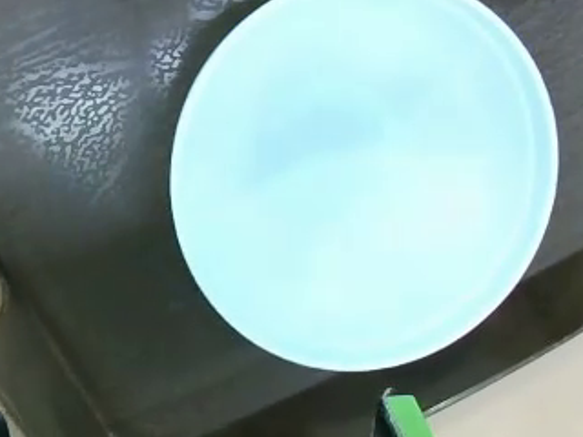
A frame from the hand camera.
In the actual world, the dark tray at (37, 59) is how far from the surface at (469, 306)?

~0.16 m

